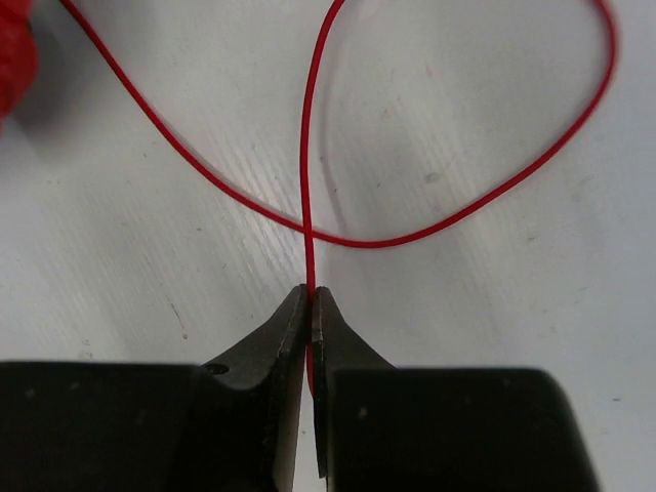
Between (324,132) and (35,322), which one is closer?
(324,132)

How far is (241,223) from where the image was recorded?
0.17 meters

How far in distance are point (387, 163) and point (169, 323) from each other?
0.404 ft

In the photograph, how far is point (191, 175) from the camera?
0.17 meters

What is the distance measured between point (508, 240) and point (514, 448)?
145mm

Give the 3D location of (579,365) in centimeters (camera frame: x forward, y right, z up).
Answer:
(17.0, 10.8, -4.9)

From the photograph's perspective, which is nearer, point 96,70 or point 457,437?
point 457,437

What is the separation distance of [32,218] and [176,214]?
7.1 centimetres

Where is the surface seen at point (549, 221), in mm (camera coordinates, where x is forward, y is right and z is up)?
(159, 88, 12)

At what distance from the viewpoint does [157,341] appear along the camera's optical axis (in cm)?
19.1

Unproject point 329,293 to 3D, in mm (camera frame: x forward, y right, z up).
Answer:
(137, 0, -14)

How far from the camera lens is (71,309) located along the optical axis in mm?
192

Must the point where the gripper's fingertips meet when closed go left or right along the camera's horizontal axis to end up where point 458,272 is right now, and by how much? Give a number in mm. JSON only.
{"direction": "right", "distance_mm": 61}

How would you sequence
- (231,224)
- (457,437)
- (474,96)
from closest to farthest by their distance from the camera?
(457,437) → (474,96) → (231,224)

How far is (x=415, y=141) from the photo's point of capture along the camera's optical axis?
0.16m

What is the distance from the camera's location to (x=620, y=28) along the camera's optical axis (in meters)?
0.14

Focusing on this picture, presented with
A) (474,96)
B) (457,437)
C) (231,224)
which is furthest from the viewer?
(231,224)

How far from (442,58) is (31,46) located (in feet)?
0.49

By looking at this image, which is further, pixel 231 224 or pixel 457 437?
pixel 231 224

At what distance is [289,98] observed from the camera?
159 millimetres

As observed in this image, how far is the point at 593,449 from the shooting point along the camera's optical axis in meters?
0.18

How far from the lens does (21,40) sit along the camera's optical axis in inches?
5.39

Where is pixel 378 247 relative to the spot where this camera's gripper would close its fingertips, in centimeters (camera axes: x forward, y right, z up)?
(1.9, 2.7, 1.8)

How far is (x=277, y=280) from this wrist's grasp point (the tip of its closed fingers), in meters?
0.03

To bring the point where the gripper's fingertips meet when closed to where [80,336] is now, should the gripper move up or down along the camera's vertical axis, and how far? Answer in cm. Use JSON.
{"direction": "down", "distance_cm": 2.5}

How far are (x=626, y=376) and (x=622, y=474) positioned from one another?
0.159ft

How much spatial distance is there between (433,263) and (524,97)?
72 mm
